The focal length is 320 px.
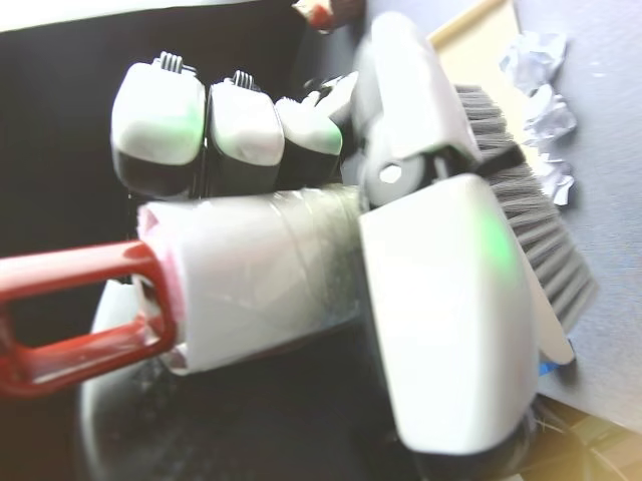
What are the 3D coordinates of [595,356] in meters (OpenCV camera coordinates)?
(0.236, 0.085, 0.264)

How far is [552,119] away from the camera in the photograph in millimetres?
242

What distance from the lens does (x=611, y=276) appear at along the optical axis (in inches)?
9.26

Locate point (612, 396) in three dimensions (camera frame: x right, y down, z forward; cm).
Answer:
(24.9, 11.8, 25.8)

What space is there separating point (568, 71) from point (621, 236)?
0.13 m

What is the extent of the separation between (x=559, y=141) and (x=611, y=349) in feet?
0.57

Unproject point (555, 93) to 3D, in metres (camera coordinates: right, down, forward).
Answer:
(0.178, -0.126, 0.234)

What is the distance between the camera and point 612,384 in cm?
25.6

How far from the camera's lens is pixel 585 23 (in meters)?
0.20

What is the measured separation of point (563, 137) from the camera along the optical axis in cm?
23.9

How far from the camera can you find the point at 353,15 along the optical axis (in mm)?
407

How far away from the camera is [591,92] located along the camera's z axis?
212mm

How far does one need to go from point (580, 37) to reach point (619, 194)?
0.11 metres

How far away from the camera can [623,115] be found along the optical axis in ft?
0.65

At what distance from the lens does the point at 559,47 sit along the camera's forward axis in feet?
0.72
